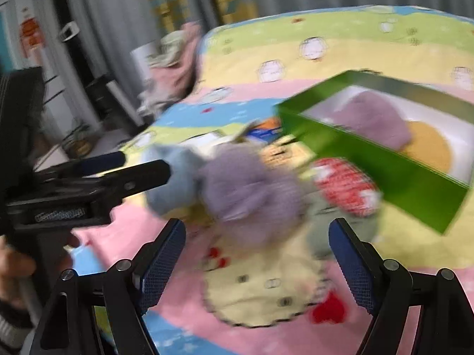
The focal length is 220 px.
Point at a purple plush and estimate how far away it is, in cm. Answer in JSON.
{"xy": [255, 203], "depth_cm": 18.8}
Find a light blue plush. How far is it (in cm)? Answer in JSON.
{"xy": [180, 192], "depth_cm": 24.7}
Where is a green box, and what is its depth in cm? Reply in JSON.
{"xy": [430, 195], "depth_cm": 15.5}
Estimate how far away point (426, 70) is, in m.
0.418
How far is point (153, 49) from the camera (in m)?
1.021
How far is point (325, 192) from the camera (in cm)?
20.7
